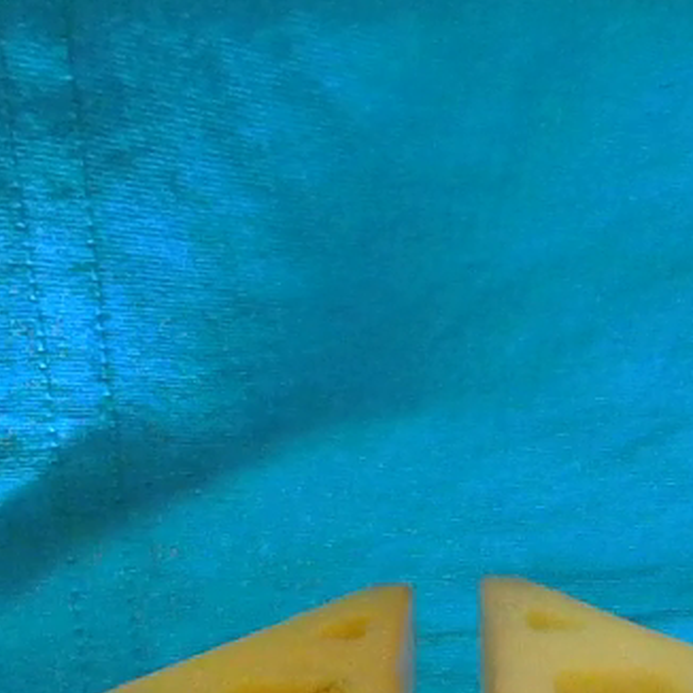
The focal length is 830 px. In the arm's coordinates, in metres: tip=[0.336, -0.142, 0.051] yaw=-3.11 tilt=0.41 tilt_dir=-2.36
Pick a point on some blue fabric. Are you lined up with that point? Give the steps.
Blue fabric: at (677, 307)
Where the gripper would land: (384, 518)
Error right in the picture: about 0.047 m
Error up in the picture: about 0.030 m
Picture right, in the arm's axes = (cos(yaw), sin(yaw)) = (cos(-3.11), sin(-3.11)) = (-1.000, -0.032)
Picture up, in the arm's axes = (-sin(yaw), cos(yaw)) = (0.032, -1.000)
Move = error right * picture right + error up * picture up = 0.047 * (-1.000, -0.032) + 0.030 * (0.032, -1.000) = (-0.046, -0.032) m
New position = tip + move = (0.336, -0.142) + (-0.046, -0.032) = (0.290, -0.174) m
Length of the move = sqrt((-0.046)^2 + (-0.032)^2) = 0.056 m
Lined up (within 0.02 m)? 0.056 >= 0.02, so no
